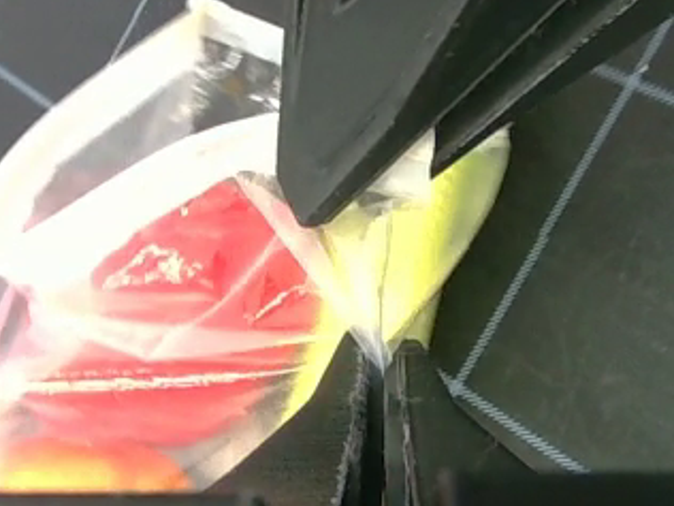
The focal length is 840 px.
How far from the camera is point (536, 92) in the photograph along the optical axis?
0.13 metres

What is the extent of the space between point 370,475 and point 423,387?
29 mm

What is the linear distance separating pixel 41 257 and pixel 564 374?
0.476 ft

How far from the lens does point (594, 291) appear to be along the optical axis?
0.792ft

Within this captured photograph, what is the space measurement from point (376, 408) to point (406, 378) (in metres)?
0.01

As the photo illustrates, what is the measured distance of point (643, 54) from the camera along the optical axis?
0.819ft

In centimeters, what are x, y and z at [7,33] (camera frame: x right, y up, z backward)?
(-15.8, 10.6, -41.5)

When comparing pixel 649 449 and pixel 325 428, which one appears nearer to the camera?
pixel 325 428

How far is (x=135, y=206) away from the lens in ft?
0.68

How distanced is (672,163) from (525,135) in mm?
47

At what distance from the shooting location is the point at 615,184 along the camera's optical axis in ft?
0.81

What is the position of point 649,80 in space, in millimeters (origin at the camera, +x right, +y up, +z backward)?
(95, 52, -247)

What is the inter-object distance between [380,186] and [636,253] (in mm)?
126

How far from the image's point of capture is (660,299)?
0.758 ft

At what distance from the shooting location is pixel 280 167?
14.4 centimetres

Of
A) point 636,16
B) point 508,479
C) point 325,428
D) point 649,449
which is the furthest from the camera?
point 649,449

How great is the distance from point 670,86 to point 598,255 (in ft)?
0.18

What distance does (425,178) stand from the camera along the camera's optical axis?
138 millimetres

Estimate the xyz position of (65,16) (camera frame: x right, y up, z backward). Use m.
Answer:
(-0.124, 0.109, -0.395)

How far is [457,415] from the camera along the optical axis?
106 millimetres

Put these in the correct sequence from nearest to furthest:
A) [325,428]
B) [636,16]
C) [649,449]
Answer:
[325,428] → [636,16] → [649,449]

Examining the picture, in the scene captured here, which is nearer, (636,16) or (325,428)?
(325,428)
